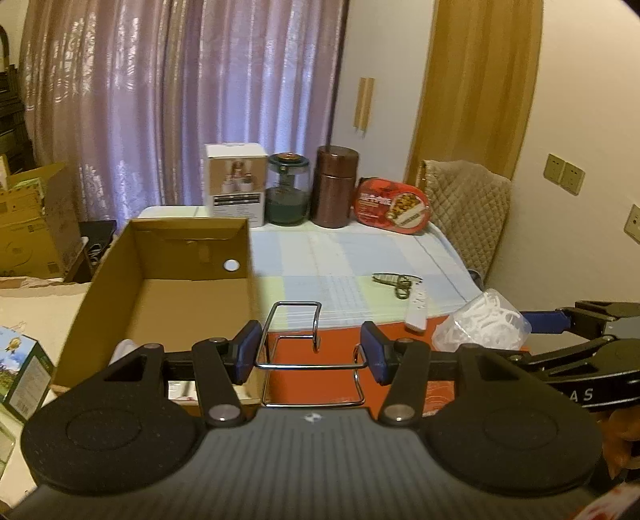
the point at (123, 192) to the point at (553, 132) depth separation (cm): 72
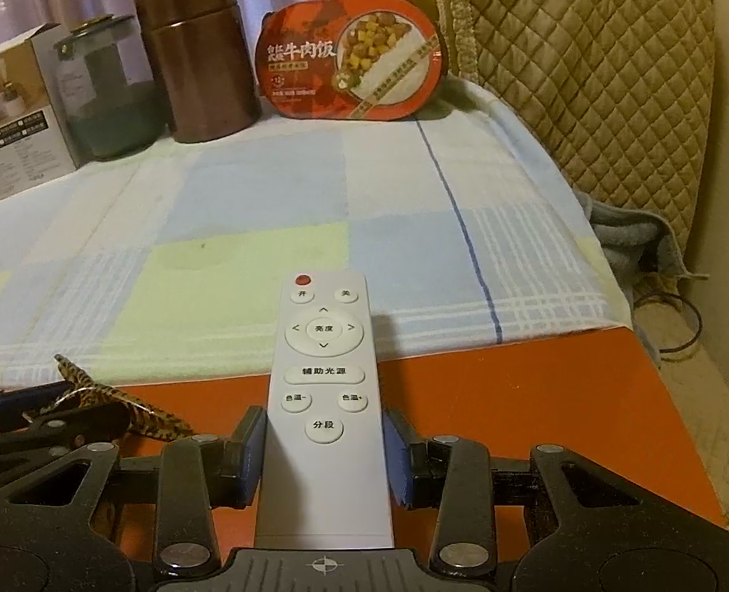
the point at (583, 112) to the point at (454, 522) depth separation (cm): 47
